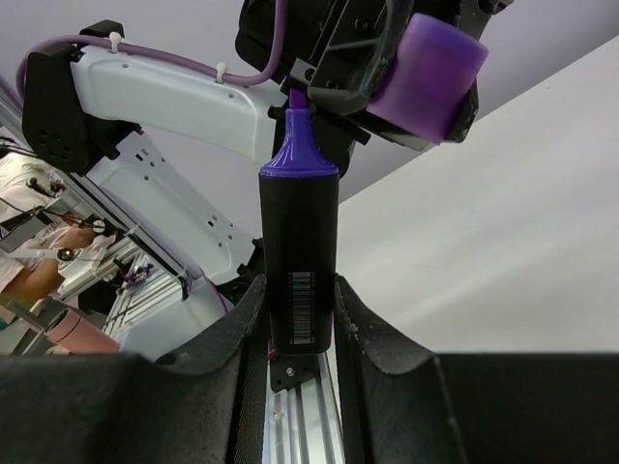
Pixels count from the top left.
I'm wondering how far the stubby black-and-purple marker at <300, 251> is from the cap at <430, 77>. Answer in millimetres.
70 mm.
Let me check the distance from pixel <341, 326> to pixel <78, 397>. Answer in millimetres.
78 mm.
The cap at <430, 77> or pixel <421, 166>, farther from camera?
Pixel <421, 166>.
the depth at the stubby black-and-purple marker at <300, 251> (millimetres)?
135 mm.
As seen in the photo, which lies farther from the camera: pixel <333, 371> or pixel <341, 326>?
Pixel <333, 371>.
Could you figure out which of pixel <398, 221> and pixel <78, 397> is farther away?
Pixel <398, 221>.
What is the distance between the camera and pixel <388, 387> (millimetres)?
47 mm.
